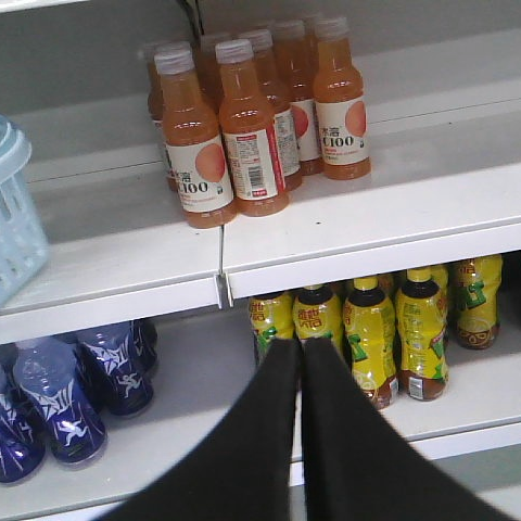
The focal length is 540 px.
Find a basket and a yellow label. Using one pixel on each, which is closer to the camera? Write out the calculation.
Basket: at (1, 246), depth ~ 54.1 cm
Yellow label: at (370, 326), depth ~ 68.3 cm
Compare the depths: 54.1 < 68.3
Closer: basket
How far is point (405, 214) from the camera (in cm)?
60.5
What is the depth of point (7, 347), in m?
0.70
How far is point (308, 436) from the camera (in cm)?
9.9
